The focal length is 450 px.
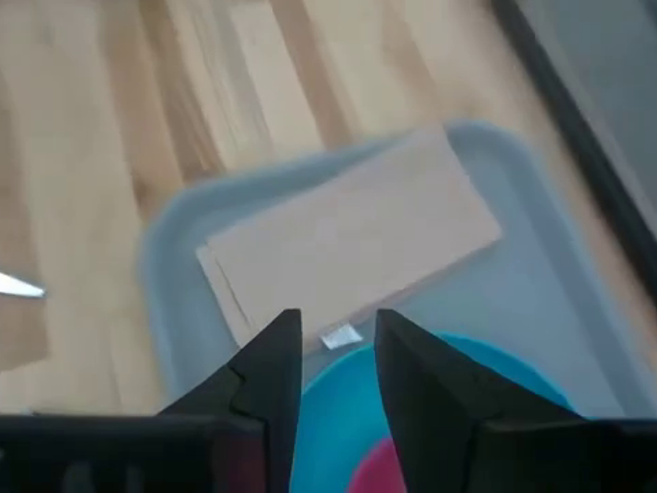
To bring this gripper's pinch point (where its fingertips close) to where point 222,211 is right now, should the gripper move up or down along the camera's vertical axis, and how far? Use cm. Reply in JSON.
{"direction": "up", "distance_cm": 4.9}

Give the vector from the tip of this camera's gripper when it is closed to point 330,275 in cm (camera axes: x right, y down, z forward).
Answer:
(-0.2, 0.5, 25.7)

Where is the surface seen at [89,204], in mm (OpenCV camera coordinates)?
(-201, -35, 360)

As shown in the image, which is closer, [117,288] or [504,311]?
[117,288]

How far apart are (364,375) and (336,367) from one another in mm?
29

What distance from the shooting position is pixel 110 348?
0.33 meters

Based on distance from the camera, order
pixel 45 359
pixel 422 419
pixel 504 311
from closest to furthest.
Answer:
pixel 422 419
pixel 45 359
pixel 504 311

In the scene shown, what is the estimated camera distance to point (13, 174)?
0.36m

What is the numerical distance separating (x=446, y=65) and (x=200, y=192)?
0.28 m

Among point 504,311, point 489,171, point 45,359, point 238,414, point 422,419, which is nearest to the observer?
point 238,414

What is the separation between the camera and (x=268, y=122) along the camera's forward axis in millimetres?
404

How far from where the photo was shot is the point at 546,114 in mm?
450

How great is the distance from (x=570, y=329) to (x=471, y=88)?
9.49 inches

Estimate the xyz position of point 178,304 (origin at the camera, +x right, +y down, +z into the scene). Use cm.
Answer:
(-11.8, 4.6, 34.0)

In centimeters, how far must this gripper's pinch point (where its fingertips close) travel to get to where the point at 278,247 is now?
26.3

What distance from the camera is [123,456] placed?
0.04 metres

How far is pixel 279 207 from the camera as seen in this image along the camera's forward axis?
1.237 feet

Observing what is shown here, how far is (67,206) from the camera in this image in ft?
1.17

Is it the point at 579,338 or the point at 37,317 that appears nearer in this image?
the point at 37,317

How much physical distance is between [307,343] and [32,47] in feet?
1.23

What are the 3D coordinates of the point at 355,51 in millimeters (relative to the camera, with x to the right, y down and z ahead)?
(25, -192, 442)

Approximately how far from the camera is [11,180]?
0.36m

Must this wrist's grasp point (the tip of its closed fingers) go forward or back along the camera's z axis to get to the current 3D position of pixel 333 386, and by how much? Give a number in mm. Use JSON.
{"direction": "forward", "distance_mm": 209}

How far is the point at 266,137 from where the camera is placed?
0.40 metres

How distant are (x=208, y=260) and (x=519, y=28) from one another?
39.5cm

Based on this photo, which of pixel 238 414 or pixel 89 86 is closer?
pixel 238 414

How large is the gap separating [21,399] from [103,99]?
0.26 meters
